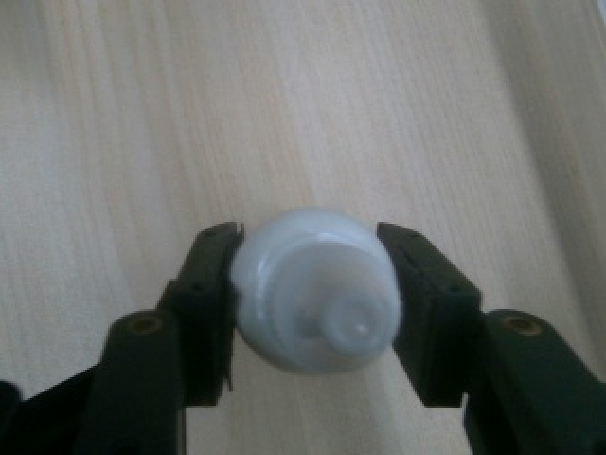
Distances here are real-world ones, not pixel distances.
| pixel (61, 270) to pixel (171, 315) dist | 69 millimeters |
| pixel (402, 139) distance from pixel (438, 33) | 35 millimeters |
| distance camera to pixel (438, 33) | 131 millimeters |
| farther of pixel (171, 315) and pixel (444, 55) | pixel (444, 55) |
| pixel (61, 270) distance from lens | 118 millimeters |
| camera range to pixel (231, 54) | 125 millimeters |
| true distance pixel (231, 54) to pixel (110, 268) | 75 millimeters |
